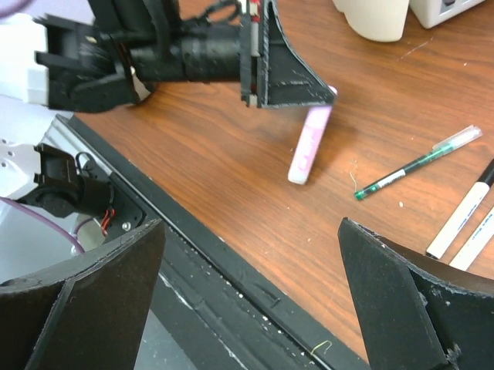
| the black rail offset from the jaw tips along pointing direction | 4.9 in. |
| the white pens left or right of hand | Right. |
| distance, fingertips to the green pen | 10.0 in. |
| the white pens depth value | 11.8 in. |
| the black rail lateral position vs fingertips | 3.3 in left. |
